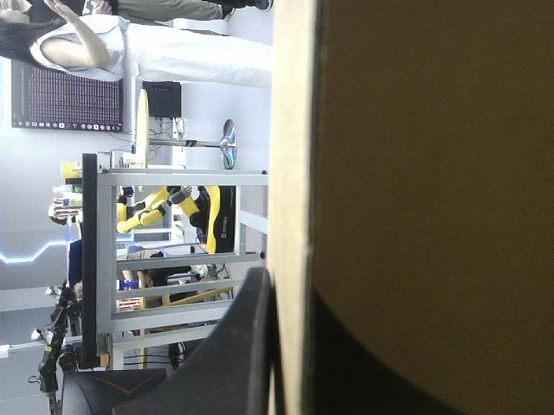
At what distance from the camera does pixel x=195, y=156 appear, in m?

4.157m

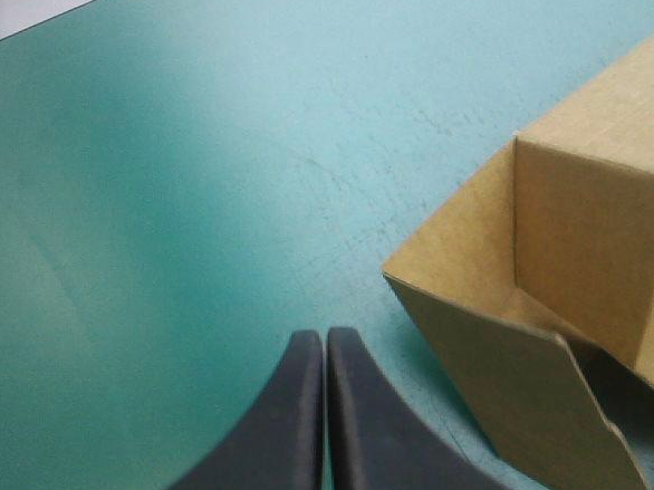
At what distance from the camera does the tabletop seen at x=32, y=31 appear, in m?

0.508m

